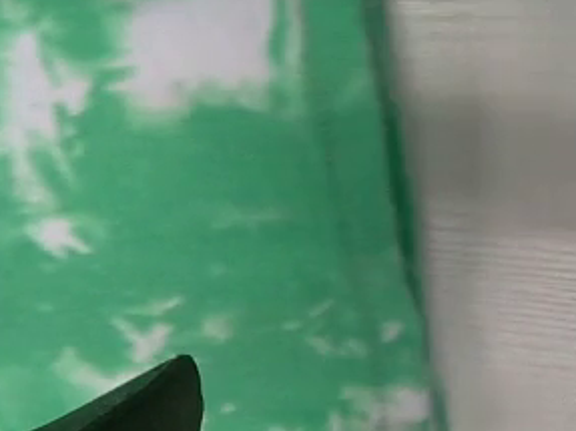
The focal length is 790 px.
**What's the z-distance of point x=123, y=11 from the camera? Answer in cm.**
around 21.2 centimetres

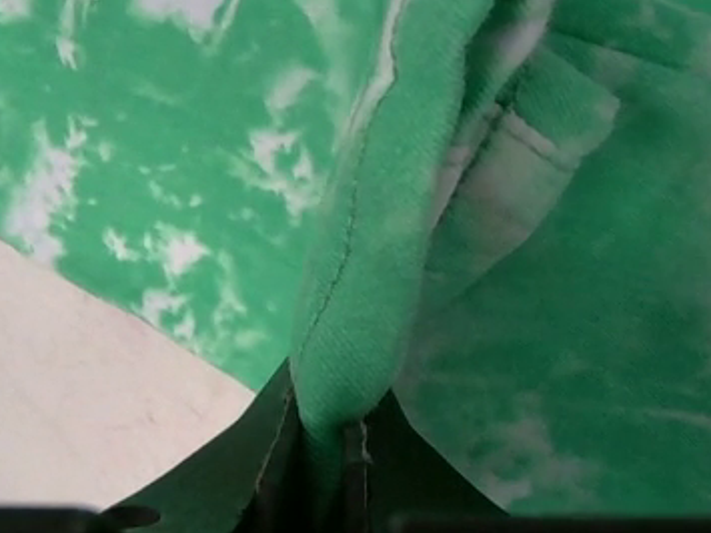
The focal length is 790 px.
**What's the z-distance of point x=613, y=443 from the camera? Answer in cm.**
around 23.6 centimetres

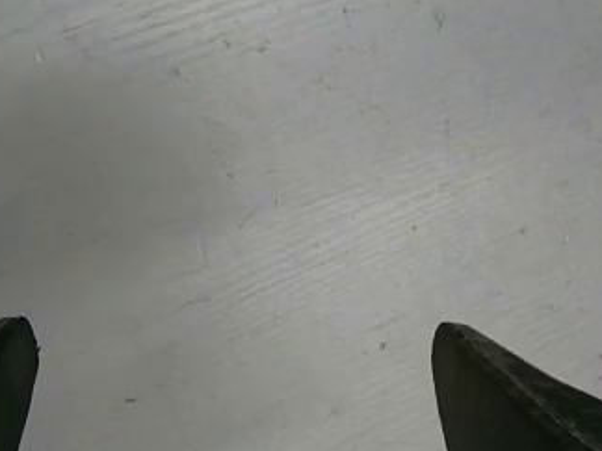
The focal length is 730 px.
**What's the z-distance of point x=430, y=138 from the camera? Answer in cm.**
around 26.1 centimetres

